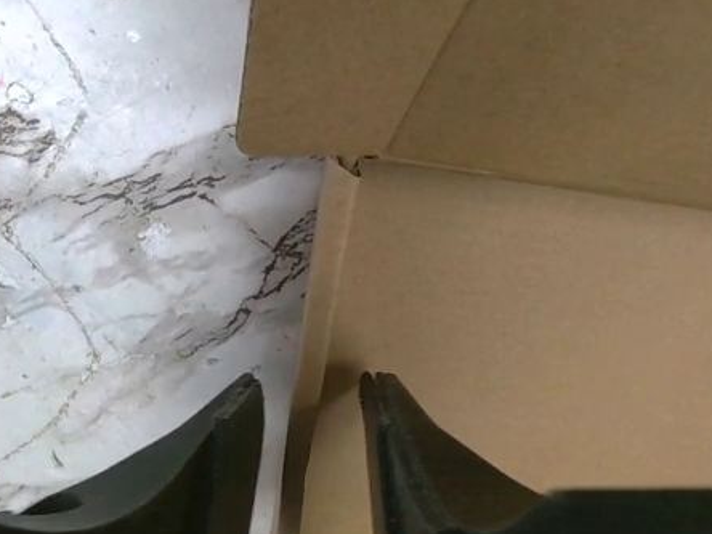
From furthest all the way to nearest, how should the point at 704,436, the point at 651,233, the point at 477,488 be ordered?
the point at 704,436 → the point at 651,233 → the point at 477,488

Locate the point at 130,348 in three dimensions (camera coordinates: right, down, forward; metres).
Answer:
(-0.054, 0.020, 0.148)

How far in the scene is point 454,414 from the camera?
0.165 meters

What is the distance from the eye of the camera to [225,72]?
13.4 cm

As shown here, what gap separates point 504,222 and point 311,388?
59mm

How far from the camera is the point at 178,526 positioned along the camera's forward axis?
6.3 centimetres

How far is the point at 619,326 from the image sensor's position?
0.534 feet

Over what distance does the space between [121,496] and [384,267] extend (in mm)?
85

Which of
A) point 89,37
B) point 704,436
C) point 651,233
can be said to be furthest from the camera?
point 704,436

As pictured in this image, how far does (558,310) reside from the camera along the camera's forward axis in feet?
0.519

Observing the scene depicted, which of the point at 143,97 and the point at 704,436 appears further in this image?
the point at 704,436

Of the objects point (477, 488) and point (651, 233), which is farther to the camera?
point (651, 233)

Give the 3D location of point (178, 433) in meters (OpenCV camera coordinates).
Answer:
(-0.029, 0.027, 0.101)

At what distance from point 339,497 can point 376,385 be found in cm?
5.6

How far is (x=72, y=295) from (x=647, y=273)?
0.454 feet

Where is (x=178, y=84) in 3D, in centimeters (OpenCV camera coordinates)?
(-3.7, -3.8, 13.3)

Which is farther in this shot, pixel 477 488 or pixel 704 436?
pixel 704 436

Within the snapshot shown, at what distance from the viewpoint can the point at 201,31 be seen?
131 millimetres

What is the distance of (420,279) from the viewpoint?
0.149 m

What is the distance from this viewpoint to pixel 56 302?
14.1 centimetres

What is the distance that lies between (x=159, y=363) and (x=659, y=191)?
0.120 metres

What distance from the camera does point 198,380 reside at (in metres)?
0.153
